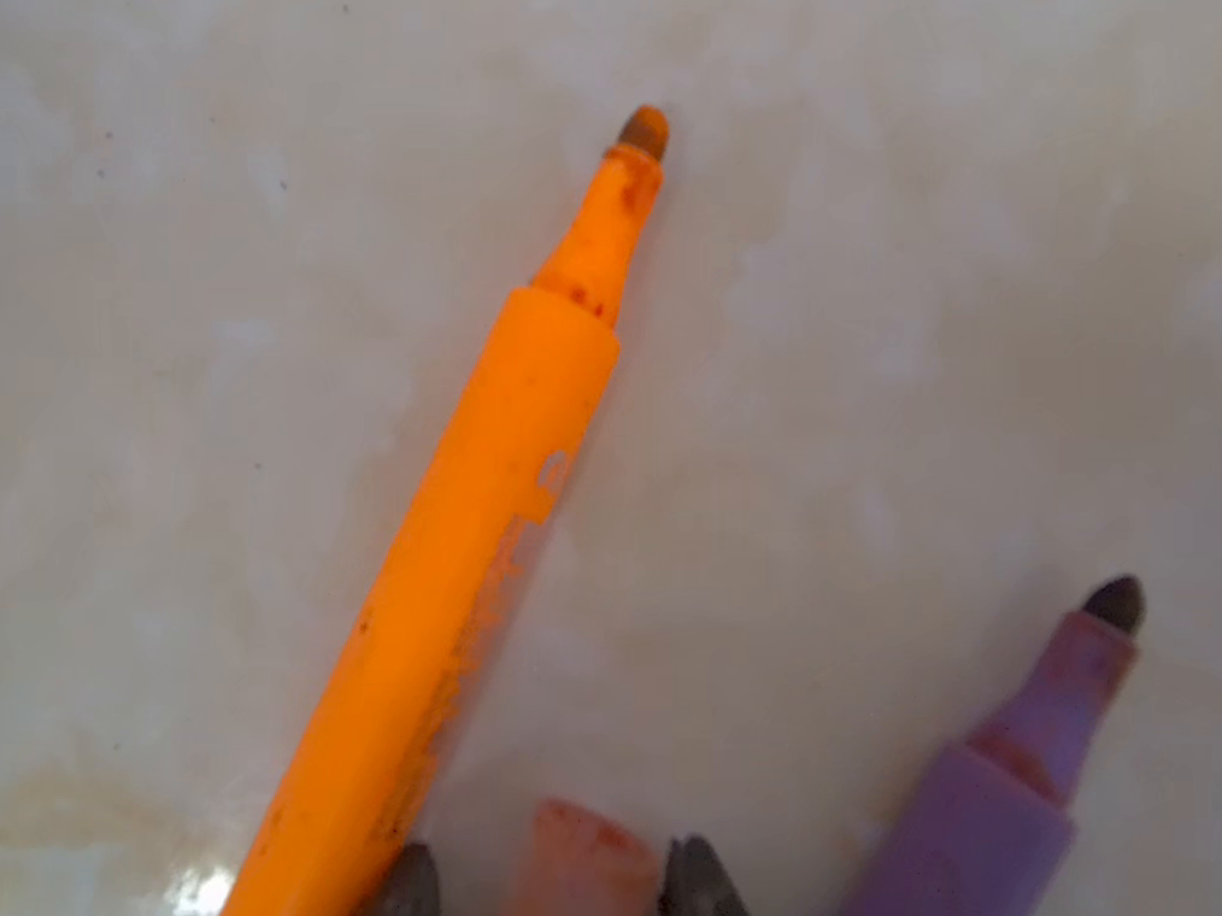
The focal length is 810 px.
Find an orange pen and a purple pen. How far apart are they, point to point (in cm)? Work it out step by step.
Orange pen: pixel (359, 774), depth ≈ 8.7 cm
Purple pen: pixel (955, 880), depth ≈ 8.6 cm
Offset across the image ≈ 6.4 cm
Depth offset = 8.7 - 8.6 = 0.1 cm
Total distance = √(offset across the image² + depth offset²) = √(6.4² + 0.1²) = 6.4 cm
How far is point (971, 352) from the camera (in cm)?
10.3
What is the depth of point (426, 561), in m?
0.089
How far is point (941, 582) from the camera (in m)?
0.101
